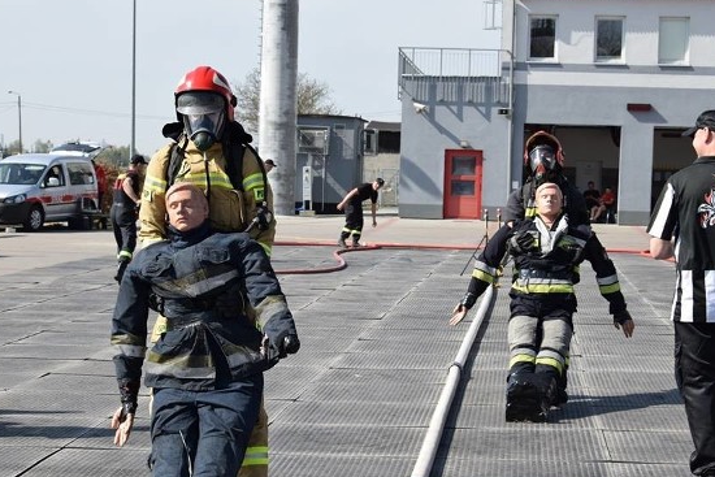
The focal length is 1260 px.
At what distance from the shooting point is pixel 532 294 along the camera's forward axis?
27.4ft

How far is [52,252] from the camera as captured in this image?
22.9 metres

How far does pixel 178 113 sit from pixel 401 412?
124 inches

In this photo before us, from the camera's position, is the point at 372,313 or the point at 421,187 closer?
the point at 372,313

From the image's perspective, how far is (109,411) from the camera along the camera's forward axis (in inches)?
320

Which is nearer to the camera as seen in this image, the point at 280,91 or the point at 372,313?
the point at 372,313

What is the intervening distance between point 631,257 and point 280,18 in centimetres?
1717

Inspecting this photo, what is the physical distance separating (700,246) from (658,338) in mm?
6403

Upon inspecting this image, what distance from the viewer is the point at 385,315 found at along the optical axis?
13882mm

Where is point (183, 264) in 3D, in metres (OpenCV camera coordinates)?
(-0.71, 0.11, 5.20)

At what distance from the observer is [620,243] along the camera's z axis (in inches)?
1163

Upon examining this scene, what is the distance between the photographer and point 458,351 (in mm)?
10801

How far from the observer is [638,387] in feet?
30.5

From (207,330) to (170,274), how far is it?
0.27 meters

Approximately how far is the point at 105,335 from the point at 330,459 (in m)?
5.37

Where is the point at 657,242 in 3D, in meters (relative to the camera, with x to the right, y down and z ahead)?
(1.45, 0.02, 6.11)

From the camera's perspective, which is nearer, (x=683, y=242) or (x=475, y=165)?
(x=683, y=242)

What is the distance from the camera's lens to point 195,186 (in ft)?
17.8

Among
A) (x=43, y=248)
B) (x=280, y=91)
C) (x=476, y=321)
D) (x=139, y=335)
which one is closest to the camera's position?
(x=139, y=335)

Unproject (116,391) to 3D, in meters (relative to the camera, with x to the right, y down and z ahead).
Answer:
(-1.69, 1.07, 8.87)

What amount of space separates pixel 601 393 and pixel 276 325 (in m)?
4.61

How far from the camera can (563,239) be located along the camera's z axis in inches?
324

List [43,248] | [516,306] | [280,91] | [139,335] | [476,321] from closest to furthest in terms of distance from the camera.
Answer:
1. [139,335]
2. [516,306]
3. [476,321]
4. [43,248]
5. [280,91]
